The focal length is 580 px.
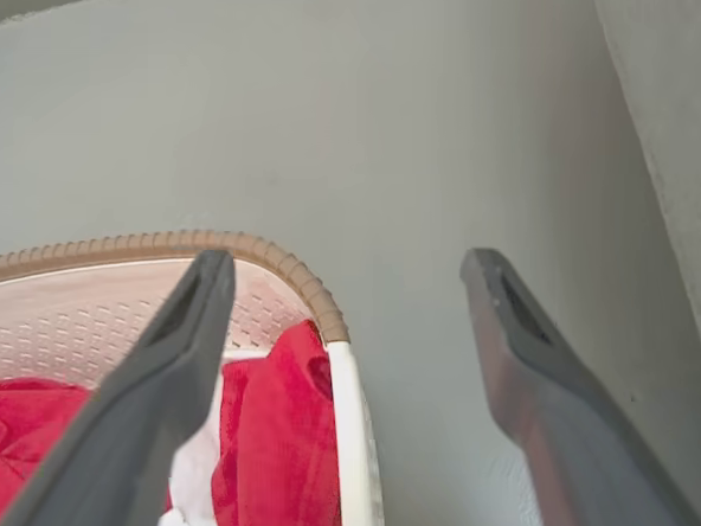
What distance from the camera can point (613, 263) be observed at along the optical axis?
0.34 metres

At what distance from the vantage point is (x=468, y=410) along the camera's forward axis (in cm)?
33.1

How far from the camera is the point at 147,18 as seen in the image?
0.52 metres

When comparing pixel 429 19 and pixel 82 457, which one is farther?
pixel 429 19

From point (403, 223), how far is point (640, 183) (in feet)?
0.48

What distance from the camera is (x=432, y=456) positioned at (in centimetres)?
32.6

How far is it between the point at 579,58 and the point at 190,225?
0.30 m

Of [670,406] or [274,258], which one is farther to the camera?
[670,406]

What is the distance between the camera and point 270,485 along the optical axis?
0.27m

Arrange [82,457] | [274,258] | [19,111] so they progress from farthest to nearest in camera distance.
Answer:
[19,111], [274,258], [82,457]

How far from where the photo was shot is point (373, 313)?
0.36 meters

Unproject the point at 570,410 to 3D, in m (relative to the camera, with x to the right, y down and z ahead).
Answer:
(0.028, 0.019, 0.076)

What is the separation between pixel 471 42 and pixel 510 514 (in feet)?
1.04

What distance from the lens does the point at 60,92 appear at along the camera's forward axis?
510 mm

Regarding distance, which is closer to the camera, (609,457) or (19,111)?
(609,457)

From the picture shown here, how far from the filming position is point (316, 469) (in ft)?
0.88

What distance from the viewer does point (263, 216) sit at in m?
0.41

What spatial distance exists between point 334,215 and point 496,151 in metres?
0.12

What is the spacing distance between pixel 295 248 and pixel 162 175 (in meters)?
0.14

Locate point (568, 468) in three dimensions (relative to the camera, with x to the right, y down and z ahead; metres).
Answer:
(0.026, 0.024, 0.071)

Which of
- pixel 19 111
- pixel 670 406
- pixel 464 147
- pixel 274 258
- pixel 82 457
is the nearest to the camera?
pixel 82 457

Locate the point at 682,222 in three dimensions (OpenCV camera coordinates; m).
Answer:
(0.123, -0.015, 0.217)

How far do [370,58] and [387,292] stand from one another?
19.3 centimetres
